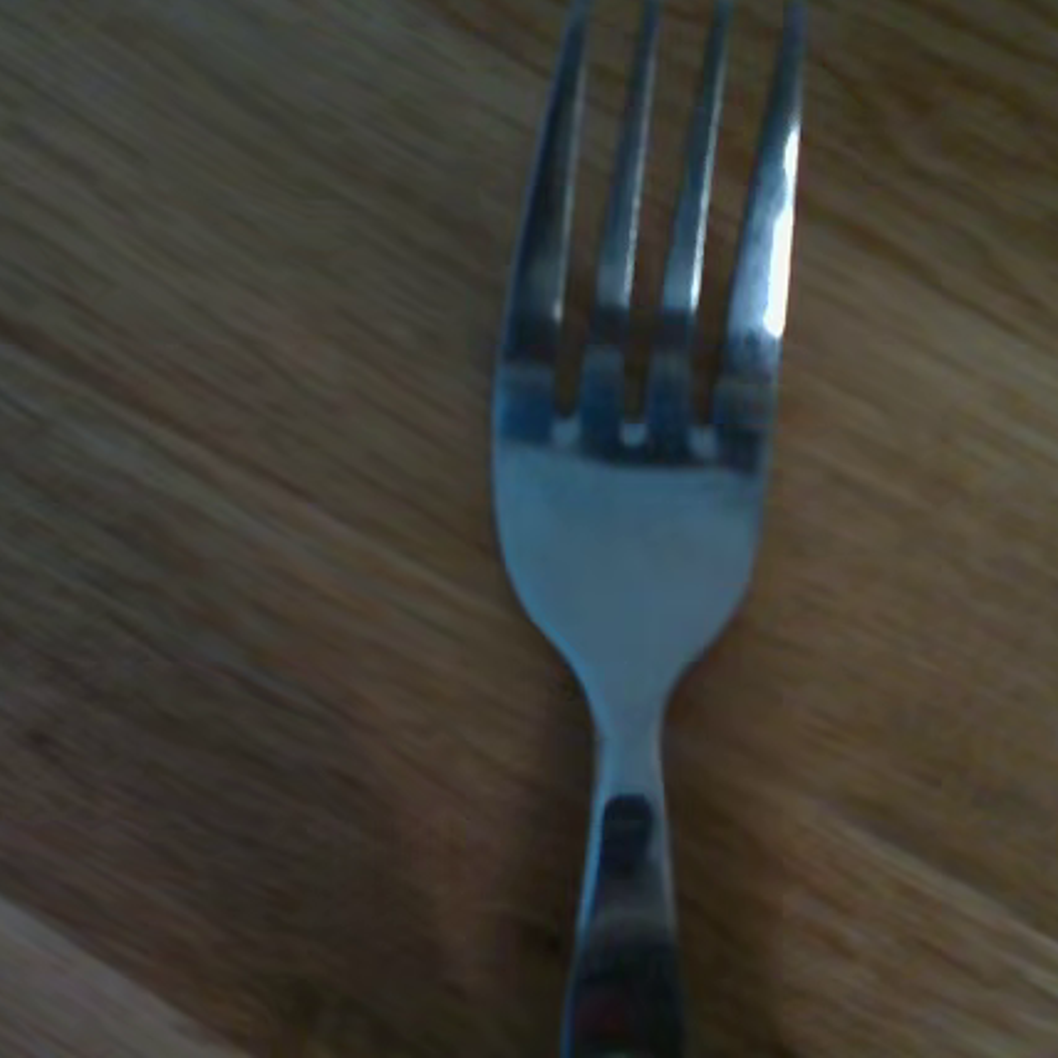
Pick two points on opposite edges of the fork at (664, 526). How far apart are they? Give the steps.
Physical size: about 2.6 cm
Opposite edges: (496, 508), (759, 537)
Size in the image = sqrt((759 - 496)^2 + (537 - 508)^2) = 265 px
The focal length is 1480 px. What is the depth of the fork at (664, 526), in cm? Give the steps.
Depth = focal length * physical size / size in the image = 1480 * 2.6 / 265 = 14.5 cm
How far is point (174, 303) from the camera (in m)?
0.153
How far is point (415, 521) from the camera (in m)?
0.151
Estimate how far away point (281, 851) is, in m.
0.148
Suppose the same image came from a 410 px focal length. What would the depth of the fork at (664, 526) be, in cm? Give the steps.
Depth = focal length * physical size / size in the image = 410 * 2.6 / 265 = 4.0 cm
